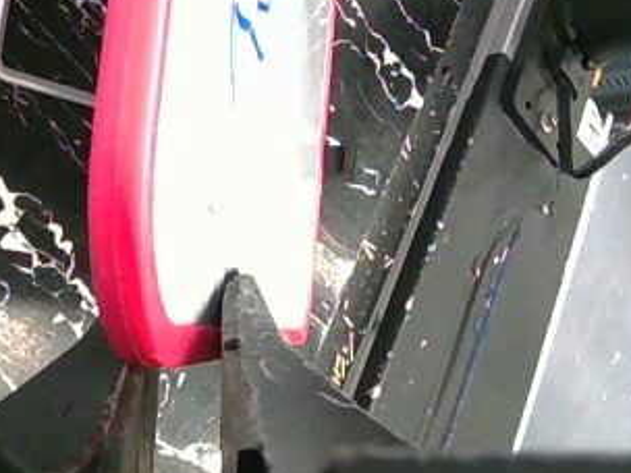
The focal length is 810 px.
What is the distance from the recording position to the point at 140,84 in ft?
0.268

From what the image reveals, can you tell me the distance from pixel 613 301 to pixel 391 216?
0.739 feet

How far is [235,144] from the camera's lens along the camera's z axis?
0.447 ft

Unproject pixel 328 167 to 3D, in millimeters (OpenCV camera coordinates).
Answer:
(5, -34, 392)

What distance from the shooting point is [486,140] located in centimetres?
48.4

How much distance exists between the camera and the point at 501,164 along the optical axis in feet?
1.618

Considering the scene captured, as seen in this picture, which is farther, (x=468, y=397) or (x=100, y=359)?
(x=468, y=397)

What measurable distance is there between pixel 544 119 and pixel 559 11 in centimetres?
7.0

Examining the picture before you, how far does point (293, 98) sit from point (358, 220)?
21.4 centimetres

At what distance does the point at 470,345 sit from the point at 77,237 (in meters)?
0.251

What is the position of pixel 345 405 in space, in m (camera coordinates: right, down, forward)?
(0.003, 0.018, 0.091)

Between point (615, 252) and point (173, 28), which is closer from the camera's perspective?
point (173, 28)

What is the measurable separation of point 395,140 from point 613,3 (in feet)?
0.601

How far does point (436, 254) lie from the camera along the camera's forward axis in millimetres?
450

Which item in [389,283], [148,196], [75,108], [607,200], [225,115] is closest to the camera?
[148,196]

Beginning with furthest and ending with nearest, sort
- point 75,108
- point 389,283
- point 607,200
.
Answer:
point 607,200
point 389,283
point 75,108

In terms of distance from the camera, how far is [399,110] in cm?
43.5

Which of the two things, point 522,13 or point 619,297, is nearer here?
point 522,13

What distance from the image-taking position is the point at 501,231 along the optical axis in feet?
1.612

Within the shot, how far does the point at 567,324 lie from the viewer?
1.775ft

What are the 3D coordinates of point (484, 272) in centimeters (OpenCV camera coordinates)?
(9.4, 2.0, 47.9)

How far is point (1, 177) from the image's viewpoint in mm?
275

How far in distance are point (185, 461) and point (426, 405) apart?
15.5 centimetres
